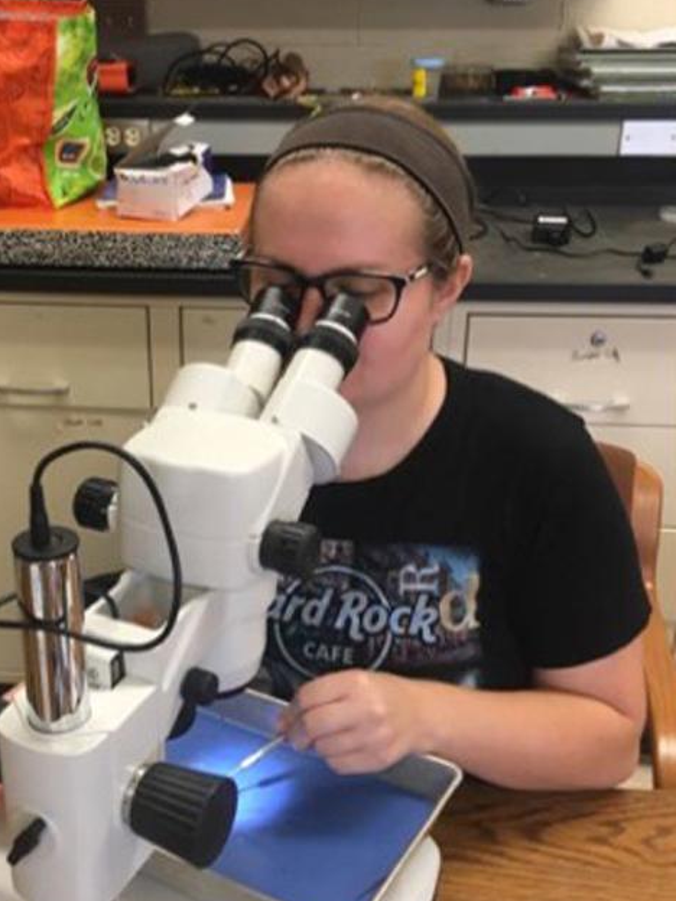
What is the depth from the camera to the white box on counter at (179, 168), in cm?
203.9
